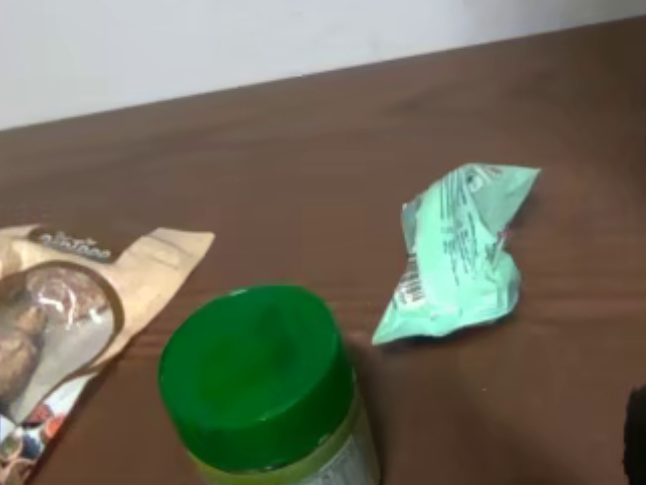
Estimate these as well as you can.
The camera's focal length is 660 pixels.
Operator: How far ahead along the tool axis is the mint packet at [459, 280] from the TCP?
Options: 370 millimeters | 173 millimeters
Robot: 173 millimeters
Operator: How far does the TCP still need to travel forward to reach the level of the green-lidded jar at [258, 391]?
Options: 31 millimeters | 91 millimeters | 63 millimeters | 44 millimeters
Robot: 91 millimeters
Operator: lateral offset of the green-lidded jar at [258, 391] from the gripper fingers?
Robot: left: 15 millimeters
